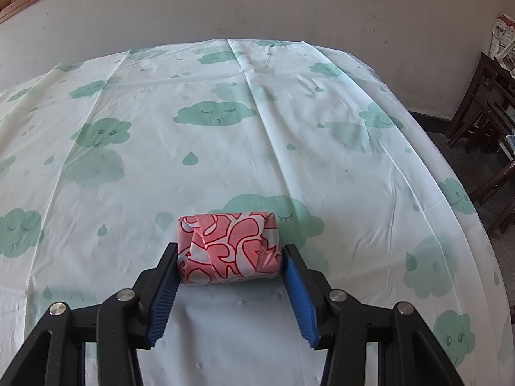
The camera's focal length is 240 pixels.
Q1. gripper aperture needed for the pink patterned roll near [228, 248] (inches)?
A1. 1.3 in

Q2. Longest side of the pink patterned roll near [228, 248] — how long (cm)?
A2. 4.7 cm

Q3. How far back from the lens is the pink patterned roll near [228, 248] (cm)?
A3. 10.5 cm

